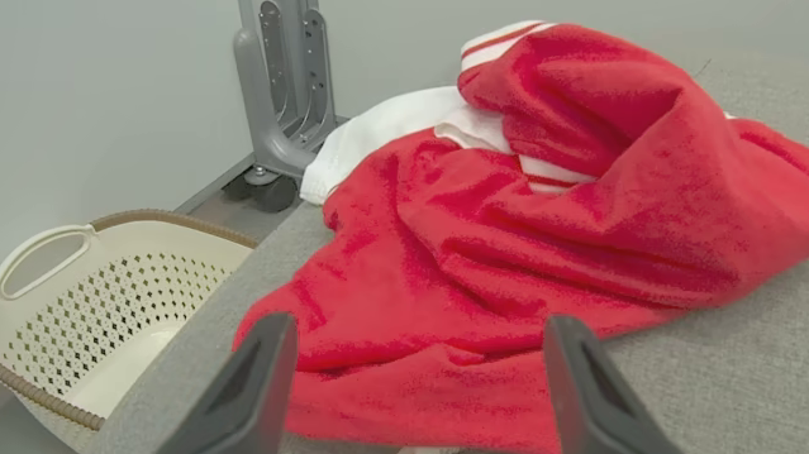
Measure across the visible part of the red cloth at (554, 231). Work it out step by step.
True size ~ 16.4 cm
Opposite edges: (304, 434), (715, 102)
Size in the image = sqrt((715 - 304)**2 + (434 - 102)**2) = 528 px
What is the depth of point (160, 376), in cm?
25.6
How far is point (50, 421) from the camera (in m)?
0.520
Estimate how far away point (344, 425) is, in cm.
18.6
